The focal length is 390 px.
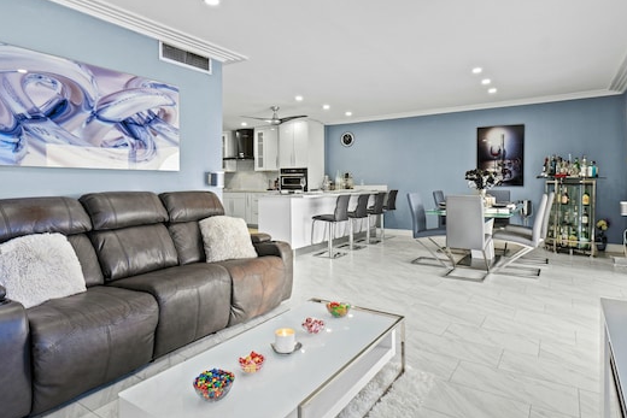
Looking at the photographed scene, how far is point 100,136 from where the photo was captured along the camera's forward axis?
125 inches

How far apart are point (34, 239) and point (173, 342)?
1.05 meters

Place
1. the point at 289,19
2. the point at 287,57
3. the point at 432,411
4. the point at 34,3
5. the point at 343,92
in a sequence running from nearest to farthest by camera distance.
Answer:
the point at 432,411, the point at 34,3, the point at 289,19, the point at 287,57, the point at 343,92

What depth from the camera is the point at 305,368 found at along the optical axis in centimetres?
176

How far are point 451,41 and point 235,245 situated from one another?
2922 mm

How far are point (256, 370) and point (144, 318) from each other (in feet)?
3.21

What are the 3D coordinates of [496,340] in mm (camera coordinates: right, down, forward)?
(1320, 946, 2801)

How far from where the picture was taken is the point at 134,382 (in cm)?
231

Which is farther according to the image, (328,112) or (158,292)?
(328,112)

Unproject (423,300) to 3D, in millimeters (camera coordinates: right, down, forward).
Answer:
(1059, 874, 3719)

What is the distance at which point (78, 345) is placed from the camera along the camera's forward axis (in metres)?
2.02

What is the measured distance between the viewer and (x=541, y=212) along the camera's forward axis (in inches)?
175

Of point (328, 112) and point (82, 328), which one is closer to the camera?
point (82, 328)

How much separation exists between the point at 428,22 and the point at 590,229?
4.51 meters

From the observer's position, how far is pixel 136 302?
233 cm

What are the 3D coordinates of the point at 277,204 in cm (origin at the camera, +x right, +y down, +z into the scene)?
(-56, -8, 610)

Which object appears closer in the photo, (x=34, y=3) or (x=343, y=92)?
(x=34, y=3)

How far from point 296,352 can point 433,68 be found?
4060 mm

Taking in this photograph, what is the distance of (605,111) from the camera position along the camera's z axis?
6.04 metres

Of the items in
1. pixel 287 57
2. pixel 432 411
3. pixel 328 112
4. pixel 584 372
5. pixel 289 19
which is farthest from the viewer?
pixel 328 112

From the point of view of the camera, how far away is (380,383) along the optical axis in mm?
2183

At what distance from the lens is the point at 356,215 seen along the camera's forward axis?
21.3 ft

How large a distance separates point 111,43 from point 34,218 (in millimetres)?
1632
